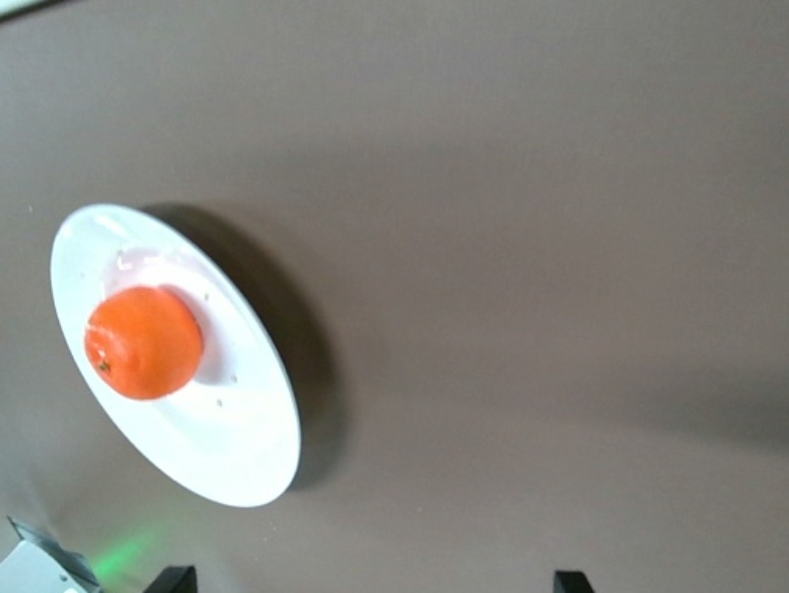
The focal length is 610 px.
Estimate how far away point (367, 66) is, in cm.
25.6
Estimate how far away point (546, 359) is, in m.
0.28
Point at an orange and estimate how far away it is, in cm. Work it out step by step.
Pixel: (144, 345)
Endpoints: (118, 292), (168, 392)
Size in the image = sqrt((168 - 118)^2 + (392 - 292)^2) = 112 px
Real size: about 6.8 cm
Depth = focal length * real size / size in the image = 610 * 6.8 / 112 = 37.0 cm
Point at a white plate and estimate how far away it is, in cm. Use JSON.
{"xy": [223, 436], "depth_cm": 43.9}
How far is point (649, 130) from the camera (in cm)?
21.4
